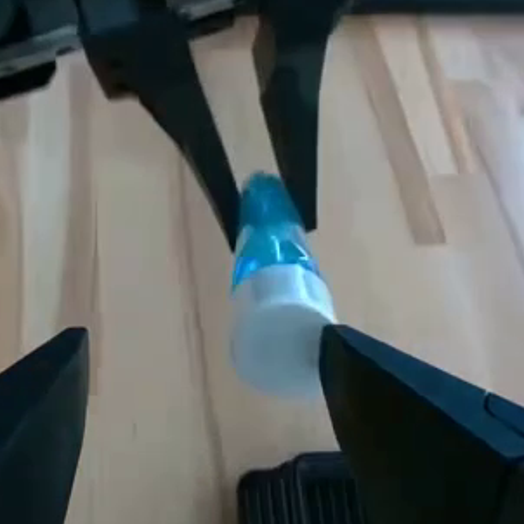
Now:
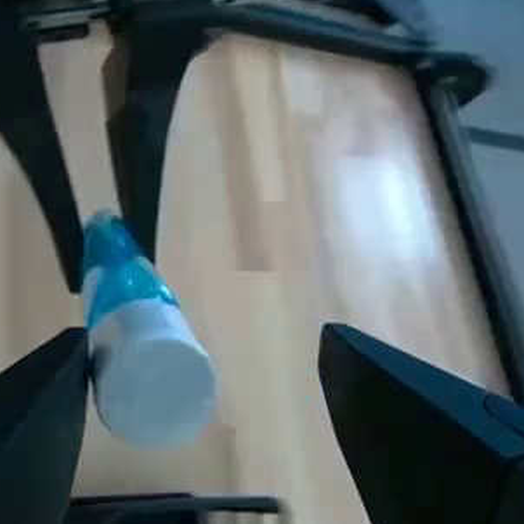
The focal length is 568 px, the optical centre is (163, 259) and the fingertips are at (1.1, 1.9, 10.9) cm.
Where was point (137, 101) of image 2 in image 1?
[286, 63]
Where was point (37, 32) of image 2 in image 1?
[189, 24]
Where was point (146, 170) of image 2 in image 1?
[300, 127]
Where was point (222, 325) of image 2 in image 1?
[398, 300]
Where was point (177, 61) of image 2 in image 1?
[321, 18]
